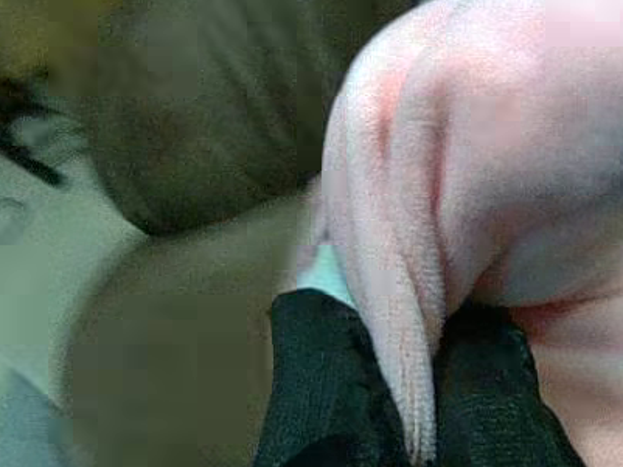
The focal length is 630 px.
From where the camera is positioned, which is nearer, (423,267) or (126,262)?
(423,267)

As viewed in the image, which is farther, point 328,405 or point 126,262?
point 126,262

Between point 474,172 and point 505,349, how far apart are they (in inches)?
0.84

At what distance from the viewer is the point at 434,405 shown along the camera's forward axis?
0.066 m

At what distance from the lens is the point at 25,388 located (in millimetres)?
737

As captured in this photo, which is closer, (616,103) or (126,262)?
(616,103)

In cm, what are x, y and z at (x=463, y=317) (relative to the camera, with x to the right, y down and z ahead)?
(1.9, 1.1, 7.8)

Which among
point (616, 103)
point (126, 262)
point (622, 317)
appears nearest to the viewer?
point (616, 103)

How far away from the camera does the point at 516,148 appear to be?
64mm

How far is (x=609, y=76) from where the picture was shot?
6.0cm

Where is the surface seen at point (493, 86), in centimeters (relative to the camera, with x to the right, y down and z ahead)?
(1.9, -1.5, 6.4)

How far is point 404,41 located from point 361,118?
1.1cm

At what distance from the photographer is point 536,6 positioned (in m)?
0.065

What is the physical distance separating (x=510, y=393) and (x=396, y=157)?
2.8 centimetres

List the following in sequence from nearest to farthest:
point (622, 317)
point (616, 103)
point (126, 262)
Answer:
point (616, 103) < point (622, 317) < point (126, 262)

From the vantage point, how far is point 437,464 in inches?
2.41

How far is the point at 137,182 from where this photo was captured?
766 millimetres

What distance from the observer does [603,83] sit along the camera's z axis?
0.060m

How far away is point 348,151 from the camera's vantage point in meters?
0.077

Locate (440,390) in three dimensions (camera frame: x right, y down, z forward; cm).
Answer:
(1.4, 1.7, 6.6)

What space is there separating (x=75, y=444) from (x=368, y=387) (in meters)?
0.625
